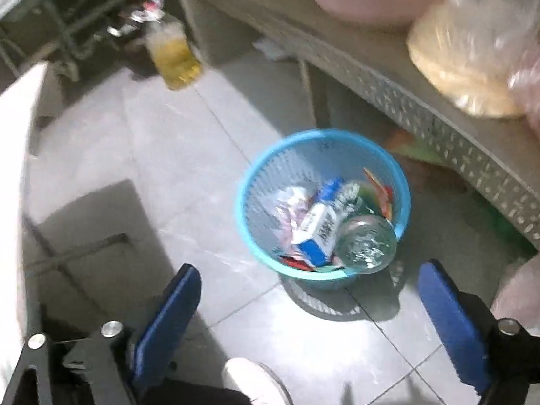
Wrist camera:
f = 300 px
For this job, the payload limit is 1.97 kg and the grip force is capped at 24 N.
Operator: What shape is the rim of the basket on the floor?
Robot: Round
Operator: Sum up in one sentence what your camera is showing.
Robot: A blue plastic basket holding discarded packaging and a clear container sits on a grey tiled floor beside a low shelf, with my two gripper fingers at the lower edges of the view.
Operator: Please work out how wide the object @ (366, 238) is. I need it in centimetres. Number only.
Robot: 7.3
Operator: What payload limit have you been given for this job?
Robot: 1.97 kg
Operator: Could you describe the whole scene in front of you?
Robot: I'm looking down at a grey tiled floor where a blue mesh basket holds wrappers, a small box and a clear container. A shelf with plastic-wrapped items runs along the upper right, and a container of yellow liquid stands on the floor near the top left. Part of a white shoe is visible at the bottom, between my gripper fingers.
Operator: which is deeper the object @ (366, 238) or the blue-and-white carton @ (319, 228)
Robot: blue-and-white carton
